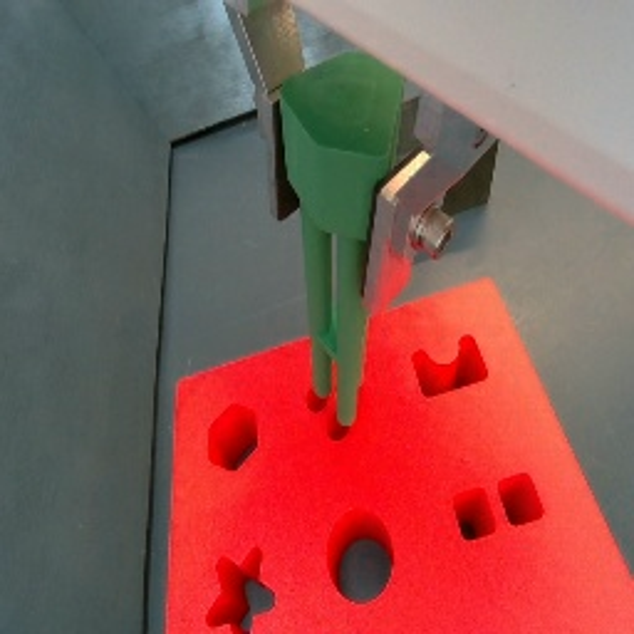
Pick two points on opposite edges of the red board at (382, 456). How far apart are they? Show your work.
Actual size: about 23.4 cm
Endpoints: (174, 456), (573, 456)
Size in the image = 573 - 174 = 399 px
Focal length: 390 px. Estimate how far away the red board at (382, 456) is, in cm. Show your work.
Depth = focal length * actual size / size in the image = 390 * 23.4 / 399 = 22.9 cm
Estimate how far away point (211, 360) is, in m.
0.344
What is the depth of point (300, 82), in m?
0.127
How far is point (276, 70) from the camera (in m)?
0.128
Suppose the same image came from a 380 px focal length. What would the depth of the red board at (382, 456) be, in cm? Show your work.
Depth = focal length * actual size / size in the image = 380 * 23.4 / 399 = 22.3 cm
